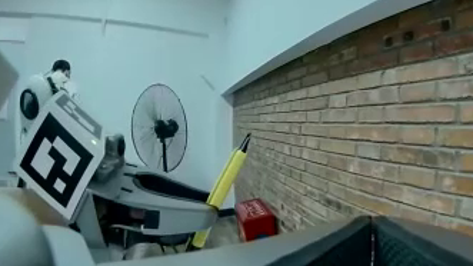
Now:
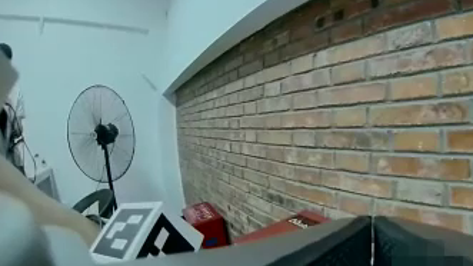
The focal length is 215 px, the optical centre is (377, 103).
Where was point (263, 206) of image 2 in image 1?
[319, 209]
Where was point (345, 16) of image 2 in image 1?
[414, 37]
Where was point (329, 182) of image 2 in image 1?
[391, 194]
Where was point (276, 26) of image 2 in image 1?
[342, 41]
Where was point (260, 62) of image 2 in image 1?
[325, 74]
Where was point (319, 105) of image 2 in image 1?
[386, 120]
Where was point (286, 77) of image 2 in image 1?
[352, 91]
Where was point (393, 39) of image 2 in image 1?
[465, 63]
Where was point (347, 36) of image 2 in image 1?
[417, 57]
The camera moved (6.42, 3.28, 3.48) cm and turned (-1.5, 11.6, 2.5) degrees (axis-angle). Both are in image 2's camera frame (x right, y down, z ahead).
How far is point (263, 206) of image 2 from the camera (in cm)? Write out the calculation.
In image 1: (319, 209)
Lens distortion: too large to triangulate
Depth ≈ 76.5 cm
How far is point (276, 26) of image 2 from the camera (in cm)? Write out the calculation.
In image 1: (342, 41)
Lens distortion: too large to triangulate
Depth ≈ 72.8 cm
